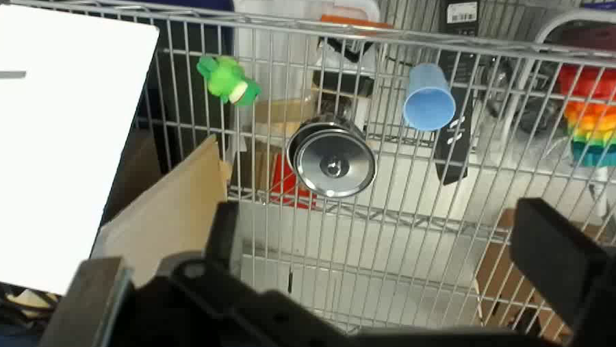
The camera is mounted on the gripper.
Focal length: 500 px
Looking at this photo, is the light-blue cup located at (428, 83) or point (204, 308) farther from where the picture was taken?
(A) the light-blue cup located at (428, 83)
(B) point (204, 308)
A
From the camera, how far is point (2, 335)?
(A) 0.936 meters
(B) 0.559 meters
B
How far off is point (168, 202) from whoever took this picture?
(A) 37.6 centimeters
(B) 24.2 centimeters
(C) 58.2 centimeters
C
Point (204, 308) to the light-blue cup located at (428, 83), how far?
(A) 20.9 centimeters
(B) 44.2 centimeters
B
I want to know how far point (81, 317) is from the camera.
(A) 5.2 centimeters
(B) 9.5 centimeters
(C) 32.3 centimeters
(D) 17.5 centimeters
B
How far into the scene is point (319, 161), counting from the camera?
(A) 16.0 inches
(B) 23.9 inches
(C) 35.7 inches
B
